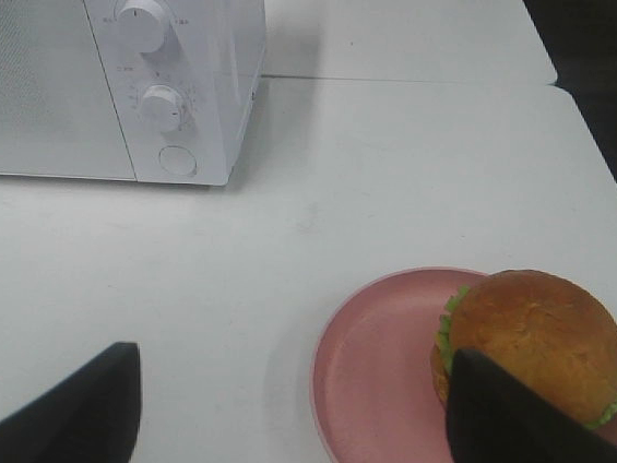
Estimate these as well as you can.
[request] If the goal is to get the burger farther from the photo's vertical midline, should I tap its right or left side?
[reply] Left.
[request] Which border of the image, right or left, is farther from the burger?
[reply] Left.
